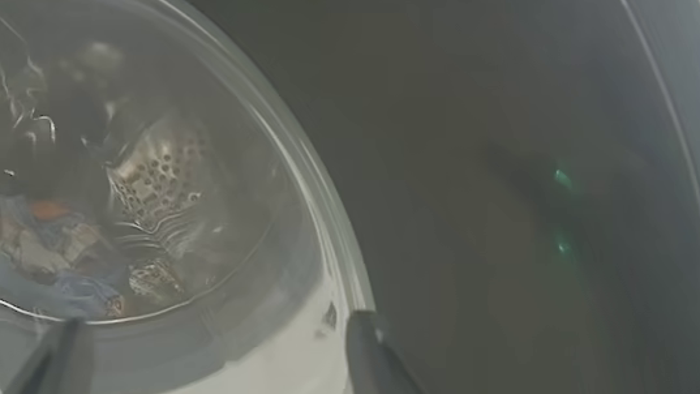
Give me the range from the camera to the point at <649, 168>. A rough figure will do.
6in or so.
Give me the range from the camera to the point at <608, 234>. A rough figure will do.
6in or so.
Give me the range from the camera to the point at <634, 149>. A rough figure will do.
6in or so.
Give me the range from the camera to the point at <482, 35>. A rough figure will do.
6in or so.
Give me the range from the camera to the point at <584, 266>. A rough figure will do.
6in or so.
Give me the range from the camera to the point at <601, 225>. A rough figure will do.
6in or so.
